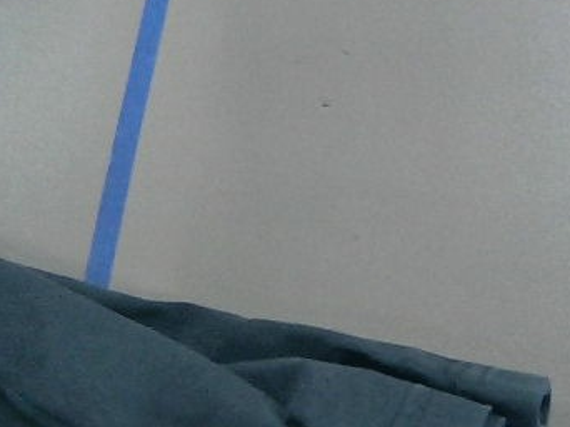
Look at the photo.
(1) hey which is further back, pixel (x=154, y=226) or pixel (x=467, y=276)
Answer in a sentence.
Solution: Comparing pixel (x=154, y=226) with pixel (x=467, y=276), the object at greater depth is pixel (x=154, y=226).
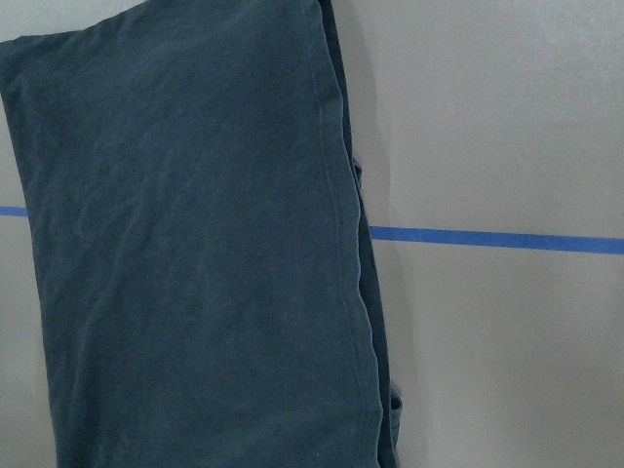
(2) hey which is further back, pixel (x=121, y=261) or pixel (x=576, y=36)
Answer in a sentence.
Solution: Comparing pixel (x=121, y=261) with pixel (x=576, y=36), the object at greater depth is pixel (x=121, y=261).
